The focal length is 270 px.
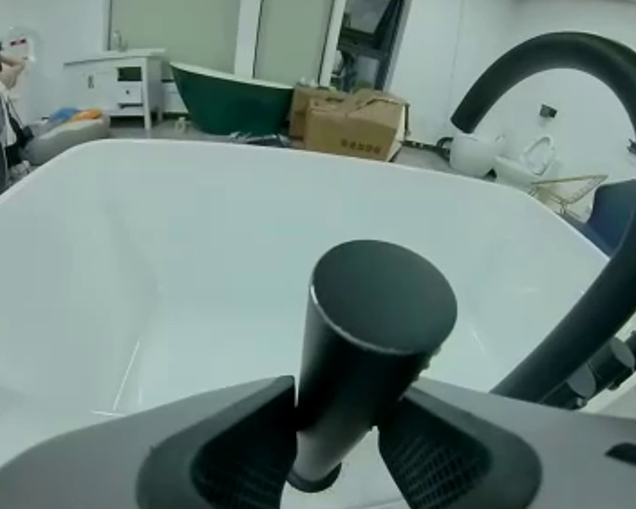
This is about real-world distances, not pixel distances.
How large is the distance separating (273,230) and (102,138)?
248.5 cm

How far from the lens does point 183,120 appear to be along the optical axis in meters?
2.506

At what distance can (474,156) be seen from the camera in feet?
9.419

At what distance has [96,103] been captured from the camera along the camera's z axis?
7.227ft

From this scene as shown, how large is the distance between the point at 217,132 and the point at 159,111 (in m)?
0.916

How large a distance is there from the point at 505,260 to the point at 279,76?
3.231 meters

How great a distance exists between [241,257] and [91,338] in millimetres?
465

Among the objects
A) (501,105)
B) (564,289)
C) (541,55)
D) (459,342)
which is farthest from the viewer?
(501,105)

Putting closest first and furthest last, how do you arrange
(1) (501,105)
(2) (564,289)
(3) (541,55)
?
(3) (541,55), (2) (564,289), (1) (501,105)

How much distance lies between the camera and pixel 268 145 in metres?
2.086

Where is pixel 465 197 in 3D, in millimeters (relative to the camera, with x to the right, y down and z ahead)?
(495, -191, 830)

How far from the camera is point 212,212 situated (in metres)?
0.743

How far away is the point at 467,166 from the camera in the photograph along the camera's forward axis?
9.764 ft

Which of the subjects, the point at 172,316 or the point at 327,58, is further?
the point at 327,58

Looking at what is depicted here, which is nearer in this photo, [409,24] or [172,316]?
[172,316]

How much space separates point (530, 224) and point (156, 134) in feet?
10.202

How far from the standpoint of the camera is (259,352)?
2.618ft

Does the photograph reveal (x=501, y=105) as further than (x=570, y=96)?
Yes

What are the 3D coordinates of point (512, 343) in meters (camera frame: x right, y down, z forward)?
(0.697, 0.330, 0.826)

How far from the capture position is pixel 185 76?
215.1 centimetres

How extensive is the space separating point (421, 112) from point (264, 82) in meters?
2.075

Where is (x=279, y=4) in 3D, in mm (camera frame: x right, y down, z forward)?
(-480, -2829, 2410)

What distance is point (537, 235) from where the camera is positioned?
30.96 inches
